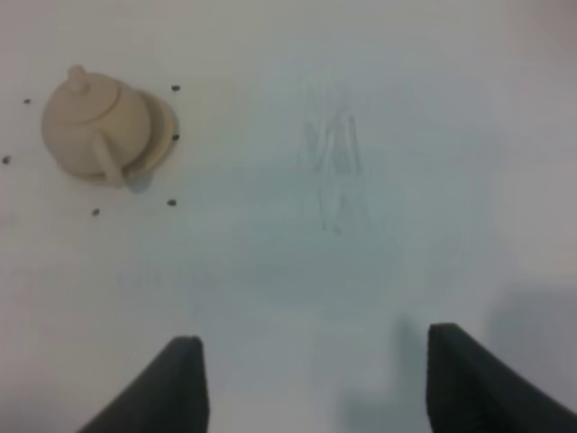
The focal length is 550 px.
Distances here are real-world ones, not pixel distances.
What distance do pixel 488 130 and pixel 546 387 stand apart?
0.721ft

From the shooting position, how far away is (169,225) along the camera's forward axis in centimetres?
44.5

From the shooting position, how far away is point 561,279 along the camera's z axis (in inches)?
16.10

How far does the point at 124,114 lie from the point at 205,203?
0.097 m

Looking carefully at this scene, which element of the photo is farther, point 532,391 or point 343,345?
point 343,345

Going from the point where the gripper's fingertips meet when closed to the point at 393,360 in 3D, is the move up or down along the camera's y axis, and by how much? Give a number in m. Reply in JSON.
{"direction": "down", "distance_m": 0.069}

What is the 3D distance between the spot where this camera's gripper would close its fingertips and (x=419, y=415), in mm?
276

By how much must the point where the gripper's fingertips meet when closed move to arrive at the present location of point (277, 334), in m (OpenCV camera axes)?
(-0.012, 0.055, 0.277)

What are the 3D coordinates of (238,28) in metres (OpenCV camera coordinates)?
(-0.053, -0.194, 0.567)

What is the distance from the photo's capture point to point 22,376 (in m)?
0.391

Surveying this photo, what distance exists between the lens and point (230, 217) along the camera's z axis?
448 millimetres

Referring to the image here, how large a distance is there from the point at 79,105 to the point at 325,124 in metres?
0.206

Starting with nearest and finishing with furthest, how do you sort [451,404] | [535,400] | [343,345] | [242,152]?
1. [535,400]
2. [451,404]
3. [343,345]
4. [242,152]

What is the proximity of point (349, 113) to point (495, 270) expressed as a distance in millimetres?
188

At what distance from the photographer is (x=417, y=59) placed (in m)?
0.530

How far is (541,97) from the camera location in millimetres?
498

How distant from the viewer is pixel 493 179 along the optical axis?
45.6 centimetres

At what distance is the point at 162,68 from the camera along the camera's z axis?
54.3 cm

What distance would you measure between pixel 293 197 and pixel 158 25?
258 millimetres

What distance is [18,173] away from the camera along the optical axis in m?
0.477

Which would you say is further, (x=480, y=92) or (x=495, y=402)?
(x=480, y=92)

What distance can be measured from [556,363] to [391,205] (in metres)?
0.164

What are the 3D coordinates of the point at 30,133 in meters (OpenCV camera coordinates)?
(-0.235, -0.075, 0.500)

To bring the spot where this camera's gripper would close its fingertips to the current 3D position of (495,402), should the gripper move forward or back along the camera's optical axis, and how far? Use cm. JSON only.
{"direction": "back", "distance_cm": 3.4}

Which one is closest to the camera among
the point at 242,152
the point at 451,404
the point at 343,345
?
the point at 451,404

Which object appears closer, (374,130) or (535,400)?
(535,400)

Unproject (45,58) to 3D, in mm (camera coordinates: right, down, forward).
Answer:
(-246, -160, 558)
